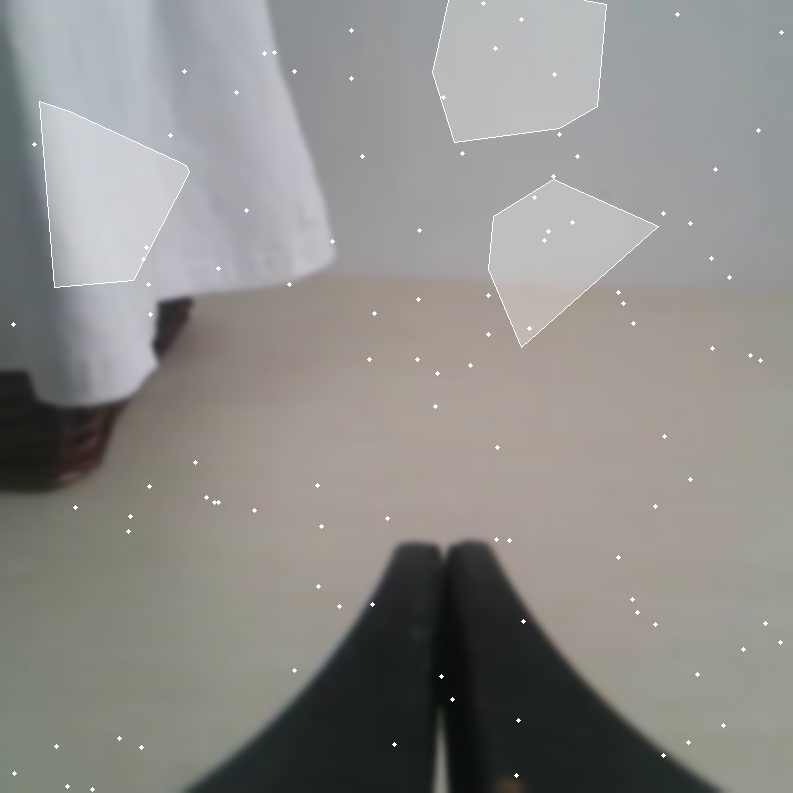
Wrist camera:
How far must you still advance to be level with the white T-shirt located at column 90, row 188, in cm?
23.4 cm
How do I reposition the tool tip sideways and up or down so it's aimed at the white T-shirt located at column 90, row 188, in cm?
Left 13.4 cm; up 2.5 cm
